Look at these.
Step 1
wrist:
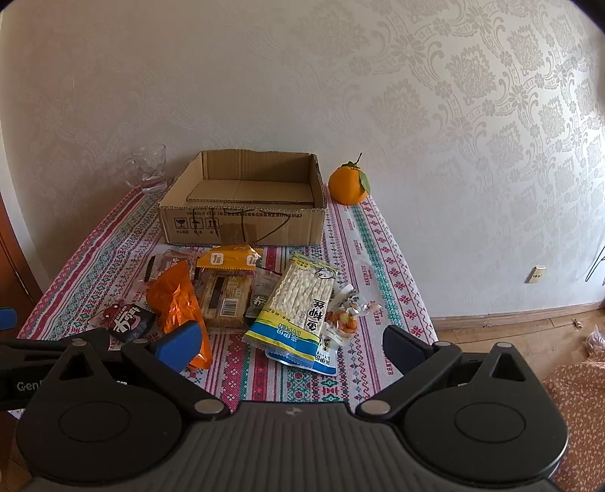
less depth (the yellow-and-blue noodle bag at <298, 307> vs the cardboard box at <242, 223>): yellow-and-blue noodle bag
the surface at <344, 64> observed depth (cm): 46.6
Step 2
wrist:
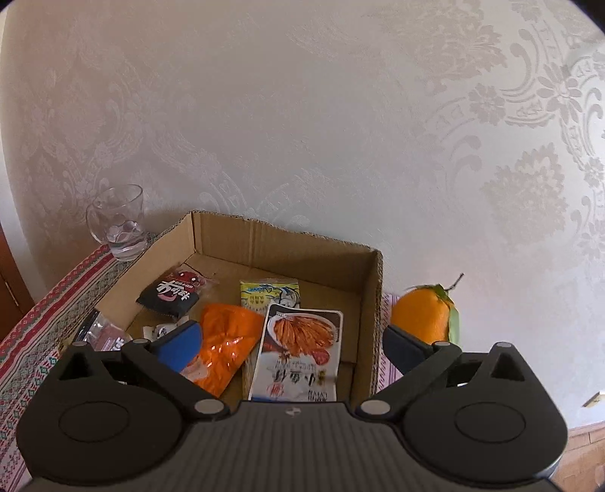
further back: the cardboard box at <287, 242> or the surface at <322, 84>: cardboard box at <287, 242>
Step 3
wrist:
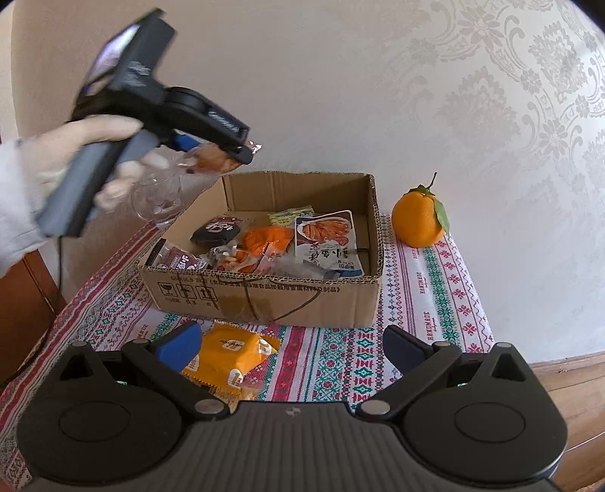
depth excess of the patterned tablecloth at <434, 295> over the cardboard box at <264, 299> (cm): 4.9
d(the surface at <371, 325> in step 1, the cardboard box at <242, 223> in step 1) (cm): 22.2
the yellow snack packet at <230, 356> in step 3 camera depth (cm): 20.1
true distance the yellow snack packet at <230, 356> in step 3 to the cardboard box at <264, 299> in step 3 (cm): 6.7
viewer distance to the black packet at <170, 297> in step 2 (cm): 27.7
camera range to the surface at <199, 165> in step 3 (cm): 27.8
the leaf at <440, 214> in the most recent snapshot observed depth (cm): 34.3
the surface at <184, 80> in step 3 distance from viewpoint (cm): 38.0
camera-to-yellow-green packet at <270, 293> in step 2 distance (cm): 30.6
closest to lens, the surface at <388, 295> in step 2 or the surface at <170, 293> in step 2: surface at <170, 293> in step 2
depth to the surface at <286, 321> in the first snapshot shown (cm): 27.5
